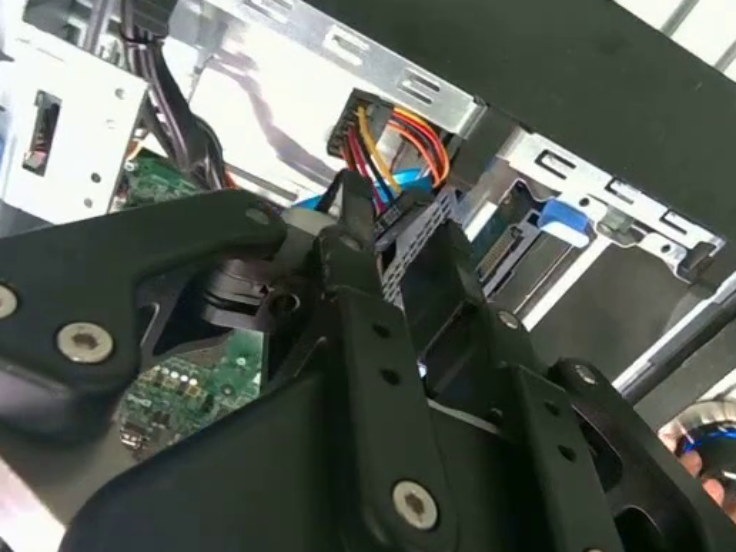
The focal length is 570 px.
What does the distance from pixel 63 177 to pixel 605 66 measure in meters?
0.161

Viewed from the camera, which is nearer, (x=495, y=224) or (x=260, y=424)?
(x=260, y=424)

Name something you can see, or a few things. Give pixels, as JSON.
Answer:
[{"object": "coloured wires", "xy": [371, 146]}]

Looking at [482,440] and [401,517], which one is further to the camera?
[482,440]

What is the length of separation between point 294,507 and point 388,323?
0.035 metres

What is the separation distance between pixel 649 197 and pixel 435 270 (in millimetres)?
77

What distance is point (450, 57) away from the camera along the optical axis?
144mm

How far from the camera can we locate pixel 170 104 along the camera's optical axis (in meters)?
0.197

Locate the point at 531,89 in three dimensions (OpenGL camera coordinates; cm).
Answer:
(4.3, 4.9, -14.8)

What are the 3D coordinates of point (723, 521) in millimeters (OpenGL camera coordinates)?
(57, -39, -91)

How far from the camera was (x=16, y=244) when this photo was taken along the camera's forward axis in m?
0.075

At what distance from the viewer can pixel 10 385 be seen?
61 millimetres

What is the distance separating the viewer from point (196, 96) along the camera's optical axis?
322 millimetres

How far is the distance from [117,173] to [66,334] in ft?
0.397

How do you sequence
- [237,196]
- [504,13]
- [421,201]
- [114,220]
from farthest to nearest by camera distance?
[421,201] → [504,13] → [237,196] → [114,220]

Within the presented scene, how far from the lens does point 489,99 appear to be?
15.0 cm

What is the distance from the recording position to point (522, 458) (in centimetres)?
8.4

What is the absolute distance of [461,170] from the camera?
165 mm
